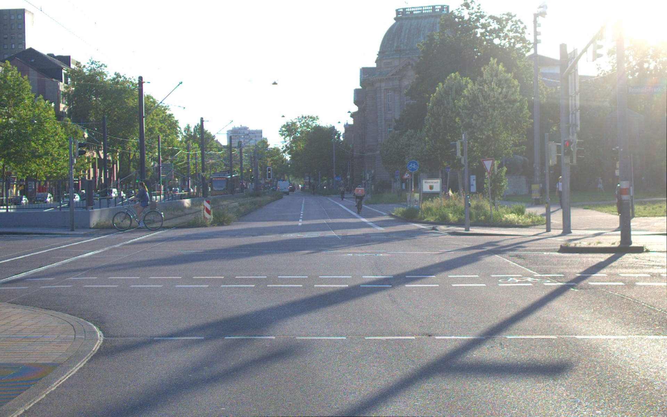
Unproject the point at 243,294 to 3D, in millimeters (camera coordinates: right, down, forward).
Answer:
(-1233, 1267, 16766)

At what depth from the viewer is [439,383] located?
30.4 feet

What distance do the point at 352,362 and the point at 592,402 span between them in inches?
102

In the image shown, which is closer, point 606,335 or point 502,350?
point 502,350

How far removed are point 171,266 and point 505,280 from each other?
6.79 metres

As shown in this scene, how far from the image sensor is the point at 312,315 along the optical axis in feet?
46.7

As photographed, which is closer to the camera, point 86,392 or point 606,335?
point 86,392

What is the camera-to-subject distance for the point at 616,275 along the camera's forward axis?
66.2 feet

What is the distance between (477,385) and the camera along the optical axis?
363 inches

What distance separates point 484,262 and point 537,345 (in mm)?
12157

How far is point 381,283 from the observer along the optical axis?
18.7 meters

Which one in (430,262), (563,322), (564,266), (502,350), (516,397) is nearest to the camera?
(516,397)

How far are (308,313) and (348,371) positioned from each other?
4435mm

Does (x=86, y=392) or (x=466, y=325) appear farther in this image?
(x=466, y=325)

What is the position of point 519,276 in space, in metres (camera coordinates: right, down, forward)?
(3.13, 1.19, 19.79)

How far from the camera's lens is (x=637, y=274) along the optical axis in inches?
794

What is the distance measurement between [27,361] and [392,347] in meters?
3.38

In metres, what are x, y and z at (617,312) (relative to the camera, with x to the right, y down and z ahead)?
(3.47, 1.30, 14.44)

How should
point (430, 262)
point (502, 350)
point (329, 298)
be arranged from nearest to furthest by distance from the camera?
1. point (502, 350)
2. point (329, 298)
3. point (430, 262)

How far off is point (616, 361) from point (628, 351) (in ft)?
2.45

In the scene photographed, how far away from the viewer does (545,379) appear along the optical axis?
31.1 feet

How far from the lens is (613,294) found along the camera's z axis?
16792mm

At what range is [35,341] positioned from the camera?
38.5ft
